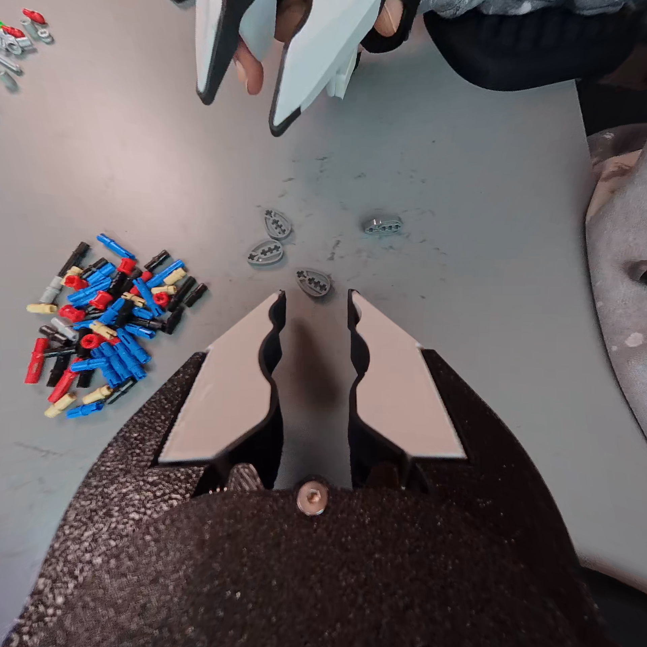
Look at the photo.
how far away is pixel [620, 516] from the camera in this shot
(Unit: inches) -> 5.7 inches
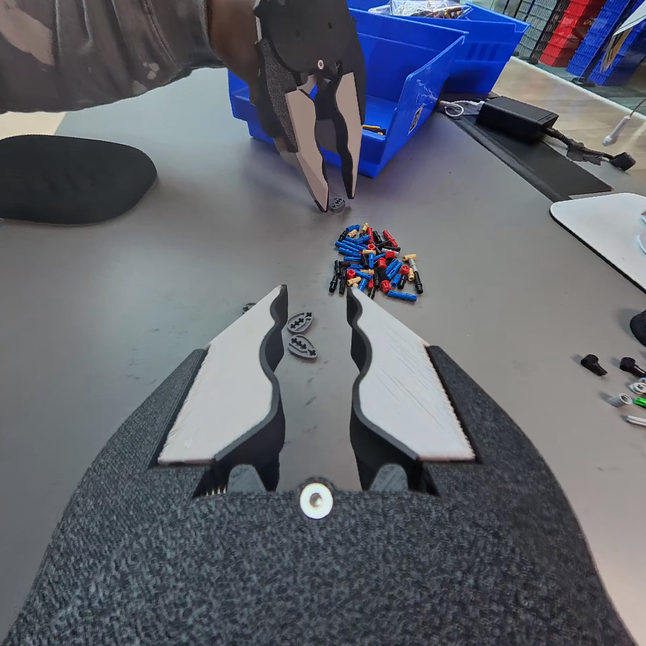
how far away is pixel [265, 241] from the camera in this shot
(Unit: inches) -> 10.5 inches
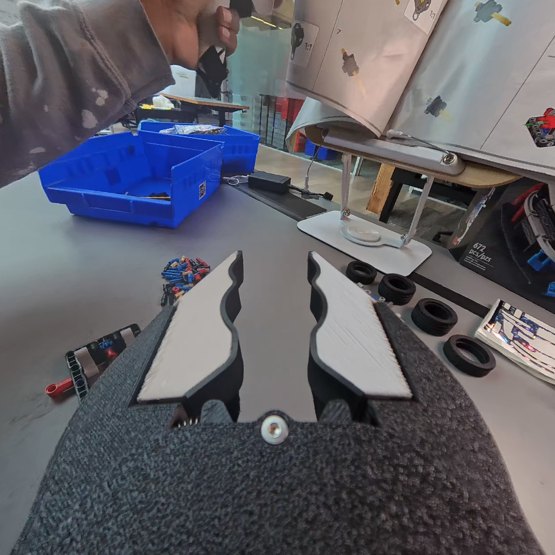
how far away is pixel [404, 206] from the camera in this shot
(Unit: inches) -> 114.1 inches
